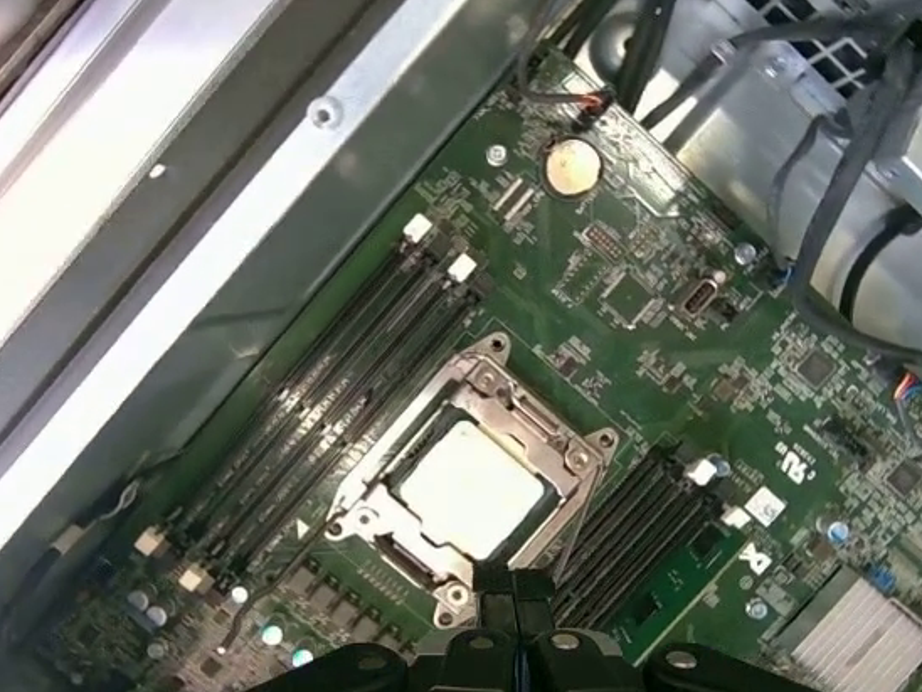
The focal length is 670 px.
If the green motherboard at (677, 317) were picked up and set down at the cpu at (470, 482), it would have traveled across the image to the left.
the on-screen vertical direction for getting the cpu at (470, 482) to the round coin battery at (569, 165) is up
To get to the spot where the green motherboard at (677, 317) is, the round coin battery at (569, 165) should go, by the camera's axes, 4.3 cm to the right, 5.5 cm down and 1.3 cm forward.
